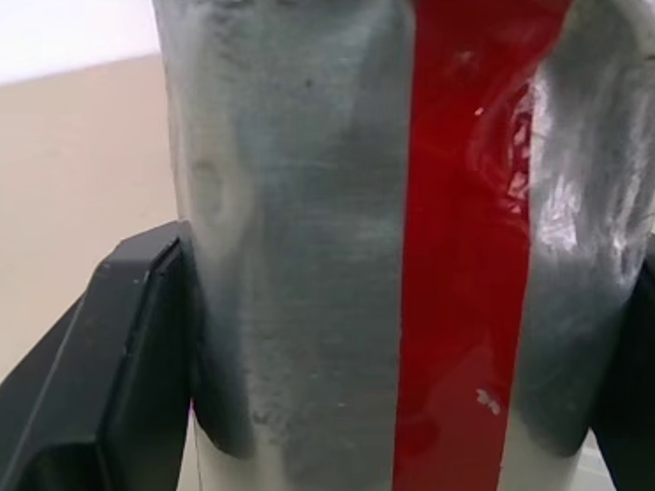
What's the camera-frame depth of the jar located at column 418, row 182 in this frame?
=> 0.062m
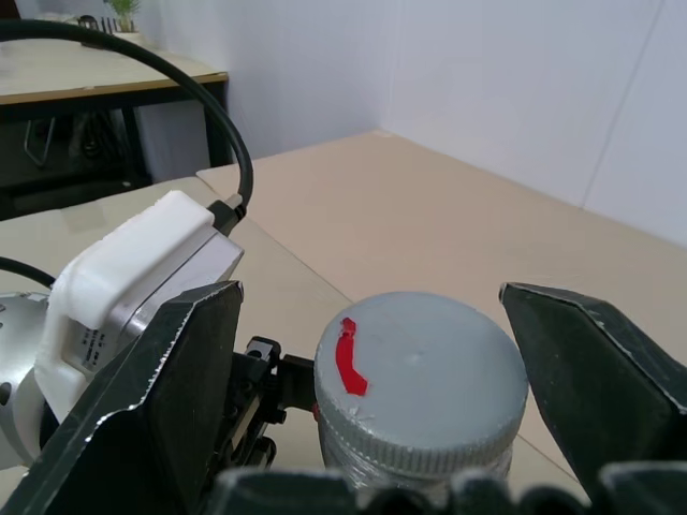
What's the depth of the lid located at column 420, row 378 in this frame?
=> 0.085m
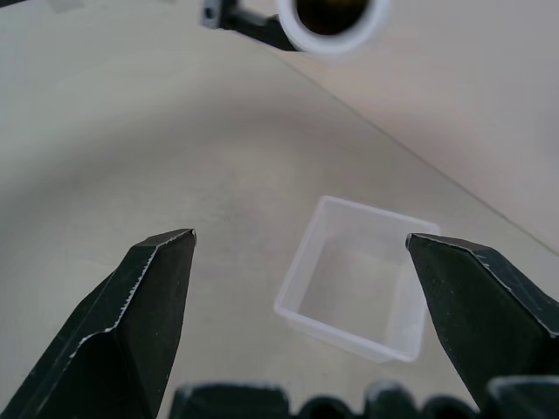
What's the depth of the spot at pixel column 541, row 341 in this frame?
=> 0.058m
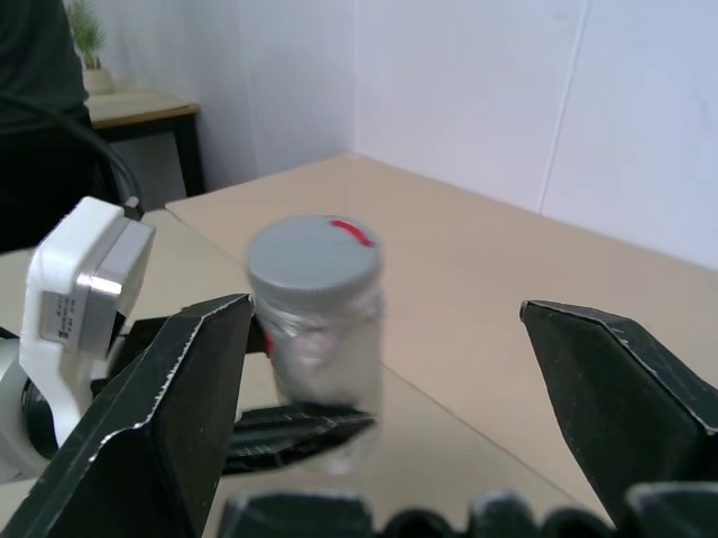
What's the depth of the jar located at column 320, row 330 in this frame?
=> 0.147m
